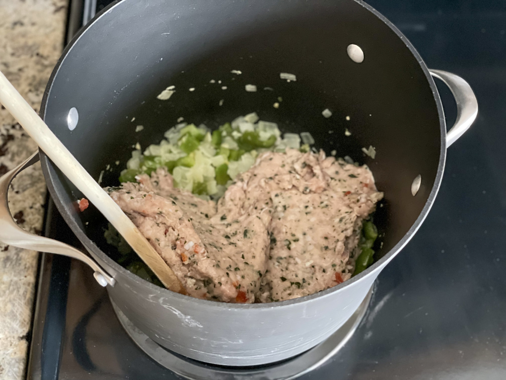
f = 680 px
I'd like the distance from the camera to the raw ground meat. 43.0 cm
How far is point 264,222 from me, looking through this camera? 43.4 cm
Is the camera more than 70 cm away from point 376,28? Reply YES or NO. NO
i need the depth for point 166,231 40.3 cm
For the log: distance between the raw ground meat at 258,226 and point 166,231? 6.0 cm
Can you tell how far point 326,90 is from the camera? 45.8 cm
